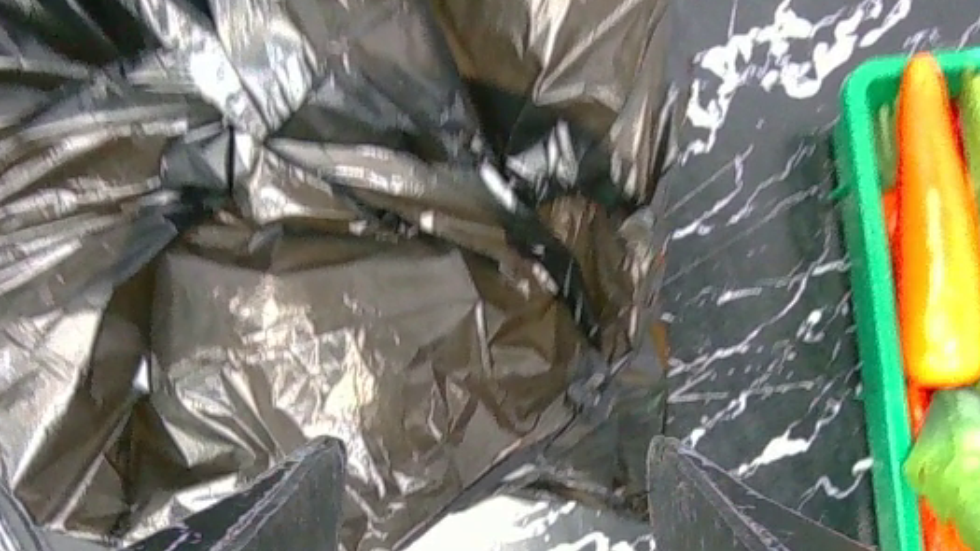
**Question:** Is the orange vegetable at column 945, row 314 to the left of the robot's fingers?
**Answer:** No.

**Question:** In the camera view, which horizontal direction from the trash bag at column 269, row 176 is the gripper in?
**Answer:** Right.

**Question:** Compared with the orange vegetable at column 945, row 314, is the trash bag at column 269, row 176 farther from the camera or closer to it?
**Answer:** Closer.

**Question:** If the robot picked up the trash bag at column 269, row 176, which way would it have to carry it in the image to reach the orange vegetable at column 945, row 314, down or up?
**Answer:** Down.

